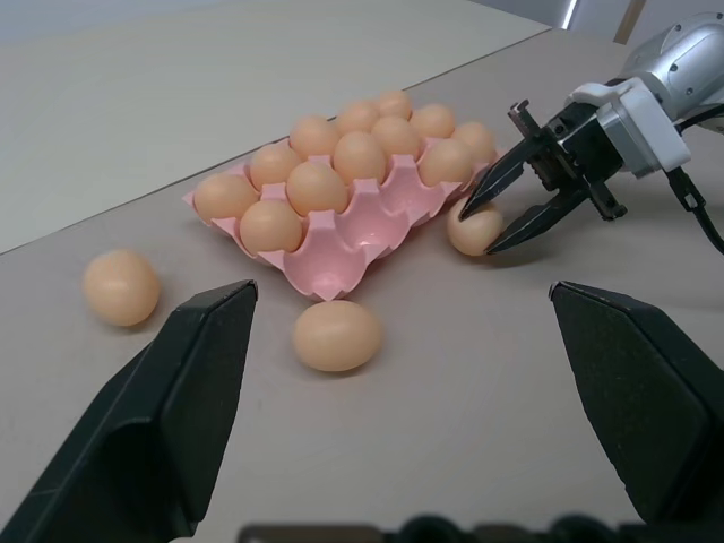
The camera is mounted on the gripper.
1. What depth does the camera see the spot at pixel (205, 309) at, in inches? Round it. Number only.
3
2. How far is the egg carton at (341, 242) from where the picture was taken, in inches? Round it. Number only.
11
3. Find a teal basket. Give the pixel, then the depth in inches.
No teal basket in view.
